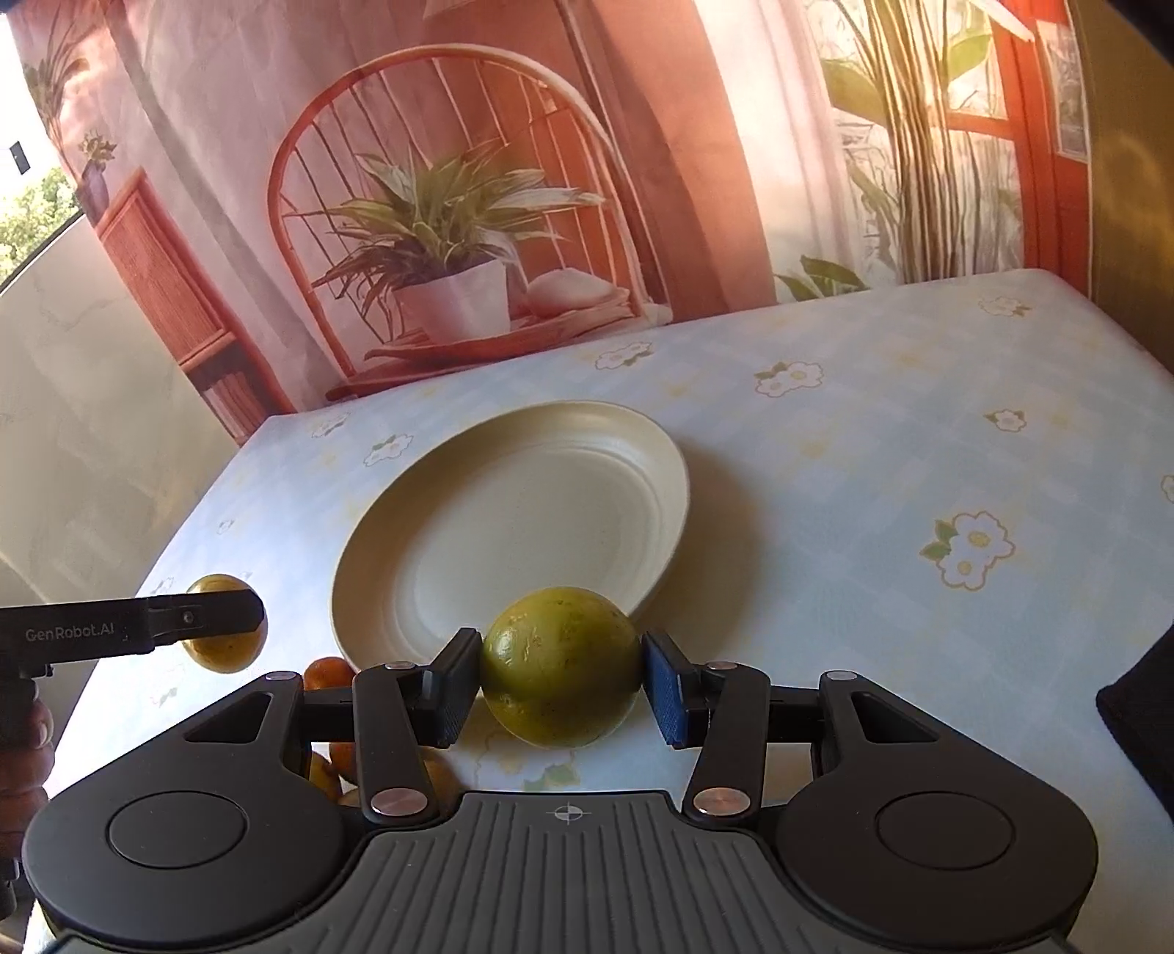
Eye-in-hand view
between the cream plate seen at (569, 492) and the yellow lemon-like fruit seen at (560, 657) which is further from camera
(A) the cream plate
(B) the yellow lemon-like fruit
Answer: A
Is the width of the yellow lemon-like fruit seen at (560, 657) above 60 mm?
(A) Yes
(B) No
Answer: B
